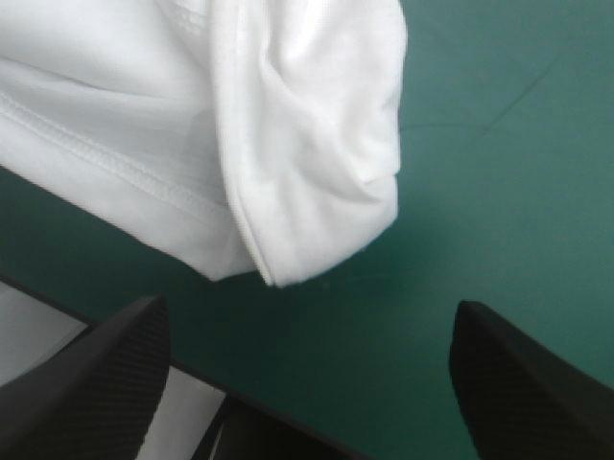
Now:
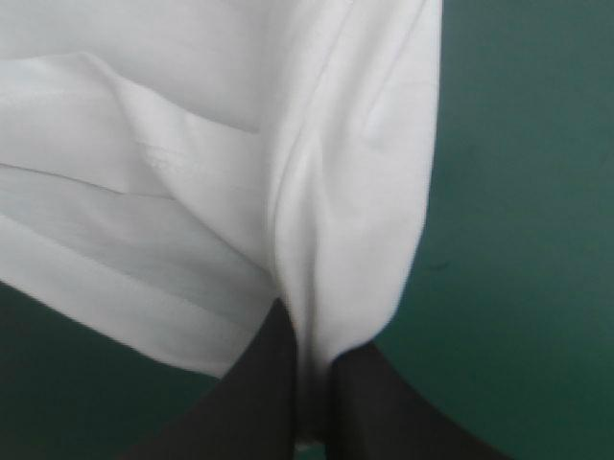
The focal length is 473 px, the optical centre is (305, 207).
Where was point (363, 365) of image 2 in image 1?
on the gripper
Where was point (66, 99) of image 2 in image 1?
out of view
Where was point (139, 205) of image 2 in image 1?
out of view
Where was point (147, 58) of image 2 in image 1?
out of view
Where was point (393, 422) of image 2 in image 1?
on the gripper
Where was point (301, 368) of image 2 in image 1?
on the gripper
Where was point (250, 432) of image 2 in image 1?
on the gripper
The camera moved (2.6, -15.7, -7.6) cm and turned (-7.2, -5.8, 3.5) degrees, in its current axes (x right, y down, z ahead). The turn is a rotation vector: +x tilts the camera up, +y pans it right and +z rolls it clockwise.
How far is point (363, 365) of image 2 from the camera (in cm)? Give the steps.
Match in image 1: it moves with the camera, so can't triangulate
Depth by eye ≈ 8.7 cm
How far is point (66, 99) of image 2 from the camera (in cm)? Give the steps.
Match in image 1: out of view, so can't triangulate
Depth by eye ≈ 14.7 cm
